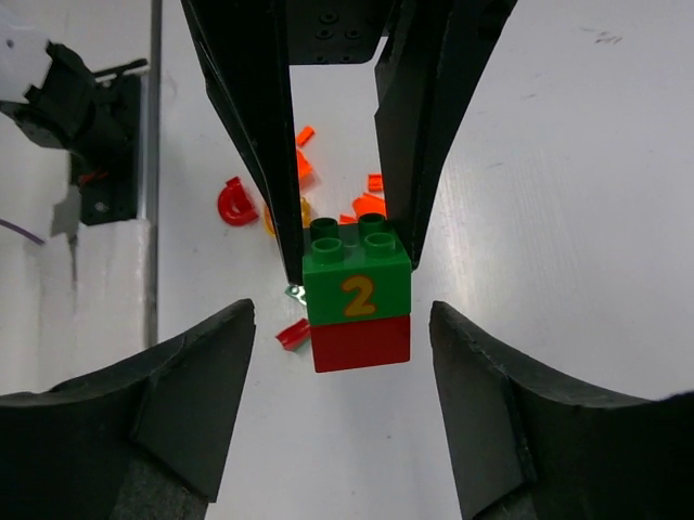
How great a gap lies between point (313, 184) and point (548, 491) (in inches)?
16.90

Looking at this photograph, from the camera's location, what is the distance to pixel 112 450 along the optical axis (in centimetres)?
6.5

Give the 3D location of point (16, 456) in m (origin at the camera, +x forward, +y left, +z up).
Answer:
(0.051, 0.041, -0.024)

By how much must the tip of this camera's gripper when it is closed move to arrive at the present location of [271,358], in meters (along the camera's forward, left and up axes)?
(0.277, 0.079, -0.082)

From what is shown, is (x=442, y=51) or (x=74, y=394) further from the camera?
(x=442, y=51)

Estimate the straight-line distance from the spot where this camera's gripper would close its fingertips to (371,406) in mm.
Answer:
276

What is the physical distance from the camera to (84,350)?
461 mm

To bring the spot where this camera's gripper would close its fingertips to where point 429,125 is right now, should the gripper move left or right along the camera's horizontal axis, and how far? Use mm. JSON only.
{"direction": "right", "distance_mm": 25}

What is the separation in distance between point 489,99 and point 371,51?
0.35 m

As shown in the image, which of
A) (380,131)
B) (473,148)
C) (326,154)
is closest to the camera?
(380,131)

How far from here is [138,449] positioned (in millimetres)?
73

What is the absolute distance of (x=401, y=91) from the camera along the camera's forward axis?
0.416ft

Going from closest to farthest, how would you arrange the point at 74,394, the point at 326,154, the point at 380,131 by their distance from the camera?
1. the point at 74,394
2. the point at 380,131
3. the point at 326,154

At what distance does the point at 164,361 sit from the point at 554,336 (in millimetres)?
371

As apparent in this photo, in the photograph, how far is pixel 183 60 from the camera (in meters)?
0.55

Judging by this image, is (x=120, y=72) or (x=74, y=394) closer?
(x=74, y=394)

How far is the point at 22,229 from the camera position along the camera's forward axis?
0.52 m

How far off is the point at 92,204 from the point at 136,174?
63mm

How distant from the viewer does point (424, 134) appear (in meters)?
0.12

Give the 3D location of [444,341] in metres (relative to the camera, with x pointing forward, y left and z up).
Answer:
(0.124, -0.026, -0.024)

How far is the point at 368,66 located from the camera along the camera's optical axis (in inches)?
19.54

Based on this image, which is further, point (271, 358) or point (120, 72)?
point (120, 72)

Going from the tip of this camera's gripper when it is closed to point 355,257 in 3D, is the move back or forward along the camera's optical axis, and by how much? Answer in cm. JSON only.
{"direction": "back", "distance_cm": 2.3}

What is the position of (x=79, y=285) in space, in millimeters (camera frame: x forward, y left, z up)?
(484, 317, -32)

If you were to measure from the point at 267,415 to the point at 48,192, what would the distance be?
0.41m

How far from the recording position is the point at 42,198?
542 millimetres

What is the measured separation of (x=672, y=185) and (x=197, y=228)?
48.8 cm
